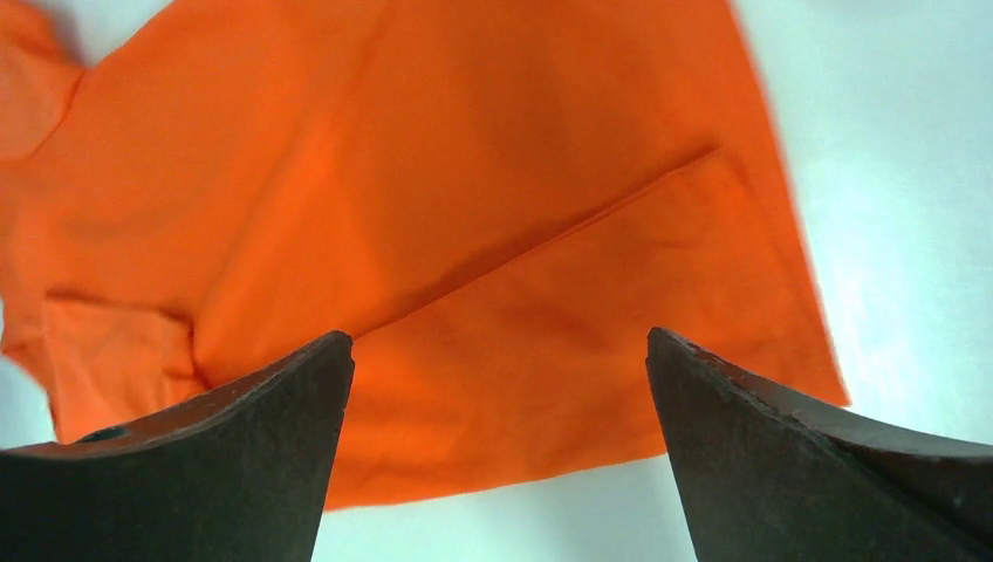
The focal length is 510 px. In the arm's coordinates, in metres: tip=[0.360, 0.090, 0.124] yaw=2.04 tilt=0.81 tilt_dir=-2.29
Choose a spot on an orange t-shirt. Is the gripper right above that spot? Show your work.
Orange t-shirt: at (464, 180)
Spot straight below the gripper: (580, 287)
Error right in the picture ≈ -0.062 m
Error up in the picture ≈ 0.053 m
Picture right, in the arm's axes = (cos(yaw), sin(yaw)) = (cos(2.04), sin(2.04)) = (-0.452, 0.892)
Picture up, in the arm's axes = (-sin(yaw), cos(yaw)) = (-0.892, -0.452)
Move = error right × picture right + error up × picture up = -0.062 × (-0.452, 0.892) + 0.053 × (-0.892, -0.452) = (-0.019, -0.079) m
New position = tip + move = (0.360, 0.090) + (-0.019, -0.079) = (0.341, 0.011) m
Length of the move = √((-0.019)² + (-0.079)²) = 0.081 m
Lined up (within 0.02 m)? 0.081 ≥ 0.02, so no
